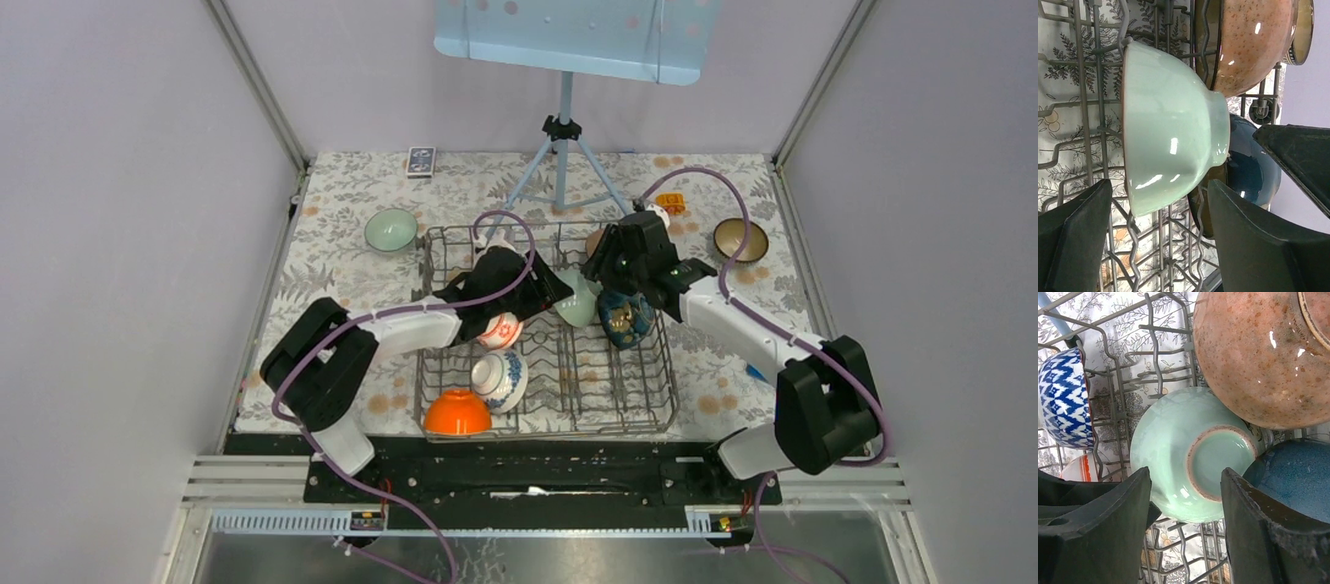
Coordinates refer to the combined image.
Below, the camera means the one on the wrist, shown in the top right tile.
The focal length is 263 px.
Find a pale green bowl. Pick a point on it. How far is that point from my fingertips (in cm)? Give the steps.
Where the fingertips would meet: at (1160, 182), depth ≈ 14.9 cm
Pale green bowl: at (1173, 128), depth ≈ 14.0 cm
Ahead = object depth − fingertip depth = 14.0 − 14.9 = -0.9 cm
Right of the fingertips ≈ 0.7 cm
Down from the fingertips ≈ -3.0 cm
Straight-line distance = √(ahead² + right² + down²) = √((-0.9)² + 0.7² + (-3.0)²) = 3.2 cm
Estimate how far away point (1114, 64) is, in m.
0.21
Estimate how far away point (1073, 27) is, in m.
0.19
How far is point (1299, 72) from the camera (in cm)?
60.7
